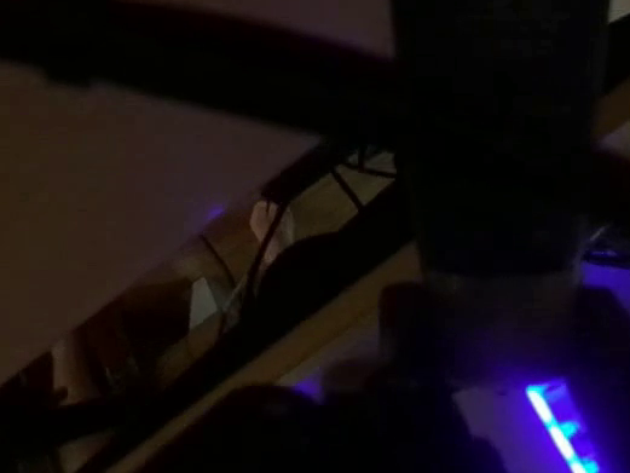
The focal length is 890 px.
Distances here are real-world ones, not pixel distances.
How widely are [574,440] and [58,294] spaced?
0.325 m

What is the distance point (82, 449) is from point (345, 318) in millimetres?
225

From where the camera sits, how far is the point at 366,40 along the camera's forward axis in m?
0.395

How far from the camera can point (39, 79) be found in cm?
33.9

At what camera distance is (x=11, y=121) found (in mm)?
348

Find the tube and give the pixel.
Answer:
(501, 68)

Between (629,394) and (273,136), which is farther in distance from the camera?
(273,136)

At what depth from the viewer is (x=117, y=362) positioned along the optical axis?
0.627 meters

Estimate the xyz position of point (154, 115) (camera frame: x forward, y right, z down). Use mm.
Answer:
(376, -67, -51)

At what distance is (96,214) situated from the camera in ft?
1.344

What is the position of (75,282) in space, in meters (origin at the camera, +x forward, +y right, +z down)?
(0.442, -0.118, 0.023)

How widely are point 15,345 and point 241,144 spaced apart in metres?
0.165

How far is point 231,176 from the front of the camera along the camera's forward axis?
16.86 inches

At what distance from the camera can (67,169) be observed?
0.380 meters

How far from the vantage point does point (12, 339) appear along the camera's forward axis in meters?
0.457

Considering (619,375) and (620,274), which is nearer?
(619,375)

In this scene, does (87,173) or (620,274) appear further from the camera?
(620,274)
